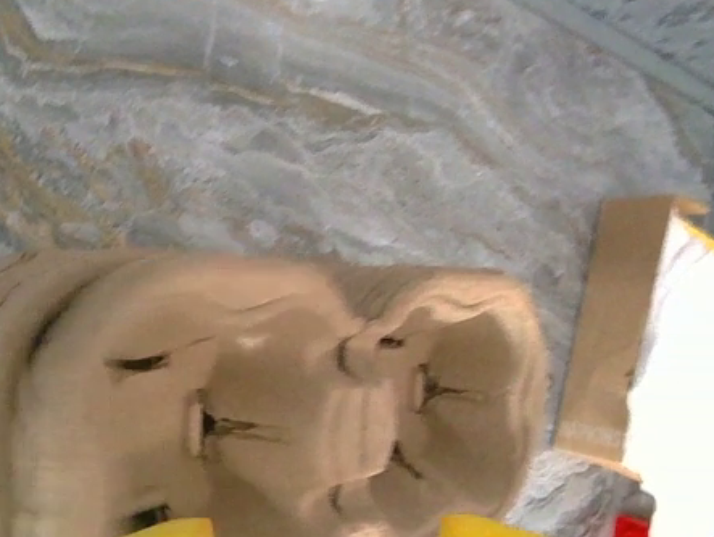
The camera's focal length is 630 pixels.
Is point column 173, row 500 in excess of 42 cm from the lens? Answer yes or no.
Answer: No.
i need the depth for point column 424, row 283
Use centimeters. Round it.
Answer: Approximately 22 cm.
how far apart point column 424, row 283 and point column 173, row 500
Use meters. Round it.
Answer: Approximately 0.11 m.
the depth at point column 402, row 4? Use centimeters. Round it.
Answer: Approximately 40 cm.
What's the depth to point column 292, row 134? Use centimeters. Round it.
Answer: Approximately 35 cm.
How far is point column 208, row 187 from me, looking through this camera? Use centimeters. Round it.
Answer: Approximately 32 cm.
